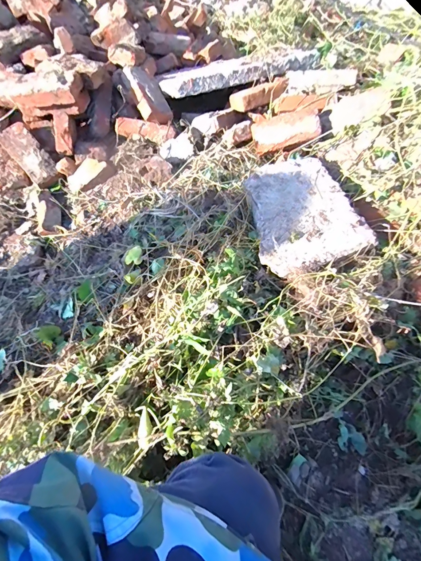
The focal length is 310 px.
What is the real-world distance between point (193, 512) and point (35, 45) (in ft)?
5.383

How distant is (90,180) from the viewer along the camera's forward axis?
1.137 meters

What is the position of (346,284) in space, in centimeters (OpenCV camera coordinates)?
(33.0, 0.9, 75.0)

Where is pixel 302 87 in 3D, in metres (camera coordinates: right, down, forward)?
(0.352, -0.738, 1.182)

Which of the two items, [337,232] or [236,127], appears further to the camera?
[236,127]

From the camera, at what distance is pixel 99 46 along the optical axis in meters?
1.375

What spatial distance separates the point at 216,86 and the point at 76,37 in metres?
0.750

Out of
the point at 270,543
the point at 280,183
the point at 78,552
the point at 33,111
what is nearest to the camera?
the point at 78,552

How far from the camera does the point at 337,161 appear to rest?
1064 millimetres

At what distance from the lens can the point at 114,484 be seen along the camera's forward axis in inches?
9.92

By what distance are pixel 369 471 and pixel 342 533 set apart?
0.458ft

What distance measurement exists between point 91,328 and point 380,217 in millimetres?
933

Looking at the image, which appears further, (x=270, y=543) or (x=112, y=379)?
(x=112, y=379)

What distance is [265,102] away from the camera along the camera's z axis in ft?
3.879

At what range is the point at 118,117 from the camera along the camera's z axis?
120.1 cm

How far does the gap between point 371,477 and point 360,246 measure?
1.857 ft

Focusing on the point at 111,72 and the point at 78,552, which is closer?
the point at 78,552

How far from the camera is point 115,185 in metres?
1.130

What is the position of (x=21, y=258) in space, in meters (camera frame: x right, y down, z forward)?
(-0.651, -0.077, 1.060)

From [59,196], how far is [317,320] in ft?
3.405

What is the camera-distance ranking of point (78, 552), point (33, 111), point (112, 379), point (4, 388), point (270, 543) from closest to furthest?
point (78, 552) → point (270, 543) → point (112, 379) → point (4, 388) → point (33, 111)

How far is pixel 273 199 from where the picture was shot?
937 mm

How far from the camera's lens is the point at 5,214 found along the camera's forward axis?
1.108m
